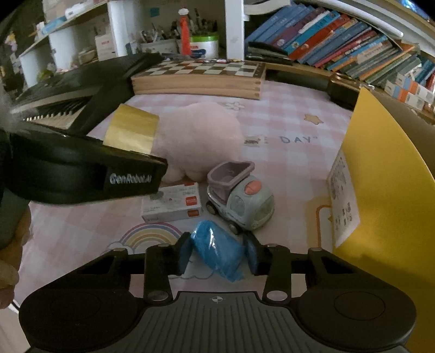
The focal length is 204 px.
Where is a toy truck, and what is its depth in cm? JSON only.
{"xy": [239, 198], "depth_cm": 15.3}
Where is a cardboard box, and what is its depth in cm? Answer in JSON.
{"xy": [380, 168], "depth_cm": 10.0}
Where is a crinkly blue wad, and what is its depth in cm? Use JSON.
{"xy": [217, 250], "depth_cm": 12.4}
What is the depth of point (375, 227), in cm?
9.6
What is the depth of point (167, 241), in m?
0.169
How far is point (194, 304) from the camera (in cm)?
5.0
